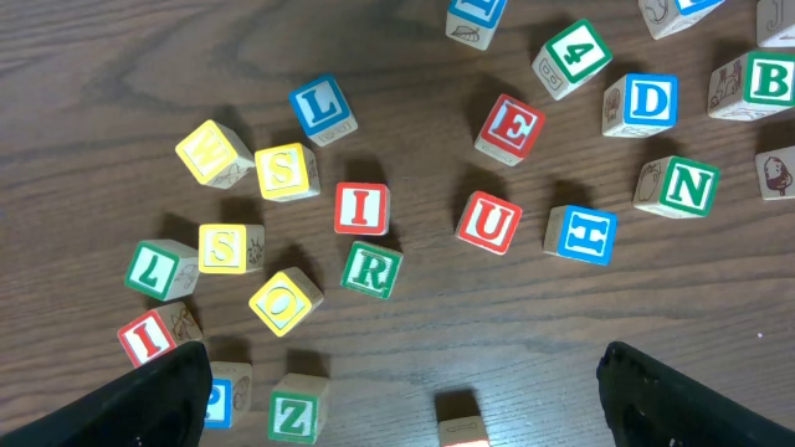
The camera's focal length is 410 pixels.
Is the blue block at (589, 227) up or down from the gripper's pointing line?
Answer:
Down
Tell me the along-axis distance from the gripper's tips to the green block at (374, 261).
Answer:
Approx. 5.3 in
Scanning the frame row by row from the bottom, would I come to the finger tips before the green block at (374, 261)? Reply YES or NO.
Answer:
YES
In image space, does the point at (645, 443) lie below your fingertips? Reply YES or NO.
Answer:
YES
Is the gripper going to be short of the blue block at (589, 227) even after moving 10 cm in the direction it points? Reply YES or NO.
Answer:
YES
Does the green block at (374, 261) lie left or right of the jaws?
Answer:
Left
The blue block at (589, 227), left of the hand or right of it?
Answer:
Right
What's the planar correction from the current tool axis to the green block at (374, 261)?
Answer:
Left: 0.6 in, down: 2.1 in
